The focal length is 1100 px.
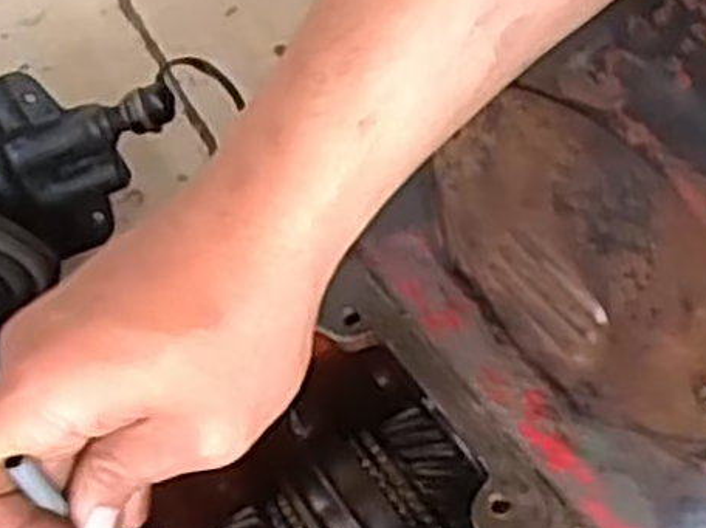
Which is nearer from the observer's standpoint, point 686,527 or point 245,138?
point 245,138

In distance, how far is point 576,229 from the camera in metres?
0.38

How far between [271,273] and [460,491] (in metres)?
0.17

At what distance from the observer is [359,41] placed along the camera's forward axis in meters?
0.31

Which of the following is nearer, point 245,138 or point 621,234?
point 245,138

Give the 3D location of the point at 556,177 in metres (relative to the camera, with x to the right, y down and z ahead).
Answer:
(0.071, -0.030, 0.385)

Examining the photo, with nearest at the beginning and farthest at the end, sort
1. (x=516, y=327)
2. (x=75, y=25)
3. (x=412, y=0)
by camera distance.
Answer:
1. (x=412, y=0)
2. (x=516, y=327)
3. (x=75, y=25)

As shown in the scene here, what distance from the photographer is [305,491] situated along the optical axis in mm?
445

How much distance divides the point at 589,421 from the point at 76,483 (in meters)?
0.18

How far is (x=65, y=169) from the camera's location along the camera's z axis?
0.70 meters

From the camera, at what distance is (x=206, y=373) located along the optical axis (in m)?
0.31

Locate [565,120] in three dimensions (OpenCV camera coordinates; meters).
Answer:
(0.073, -0.050, 0.379)

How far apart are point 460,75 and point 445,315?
137 millimetres

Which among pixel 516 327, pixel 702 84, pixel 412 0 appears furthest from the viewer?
pixel 516 327

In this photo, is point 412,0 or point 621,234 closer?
point 412,0

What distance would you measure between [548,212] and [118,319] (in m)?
0.16

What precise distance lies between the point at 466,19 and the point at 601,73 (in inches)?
3.29

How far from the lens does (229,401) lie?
32.0 cm

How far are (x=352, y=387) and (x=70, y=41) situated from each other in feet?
1.57

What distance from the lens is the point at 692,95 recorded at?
35.5 centimetres

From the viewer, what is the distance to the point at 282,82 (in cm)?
32.4

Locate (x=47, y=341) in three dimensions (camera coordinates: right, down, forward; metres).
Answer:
(-0.086, 0.022, 0.308)

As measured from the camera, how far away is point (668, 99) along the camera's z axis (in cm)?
35.8
